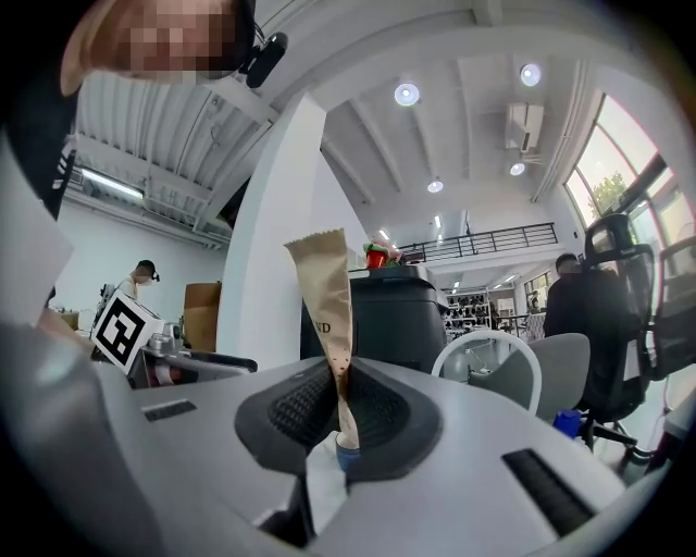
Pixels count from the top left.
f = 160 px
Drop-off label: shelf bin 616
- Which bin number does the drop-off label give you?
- Bin 616.
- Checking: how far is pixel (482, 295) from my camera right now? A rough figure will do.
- 4.7 meters
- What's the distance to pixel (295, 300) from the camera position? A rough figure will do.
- 0.6 meters
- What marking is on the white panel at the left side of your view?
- It has a black and white square marker pattern, like a fiducial tag.
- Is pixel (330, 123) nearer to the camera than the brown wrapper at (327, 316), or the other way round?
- the brown wrapper at (327, 316)
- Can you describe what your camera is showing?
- My gripper is holding a crumpled tan packet in a bright, high-ceilinged workspace with people, chairs and a large dark bin in the background.
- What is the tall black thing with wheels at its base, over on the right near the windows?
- It is an office chair.
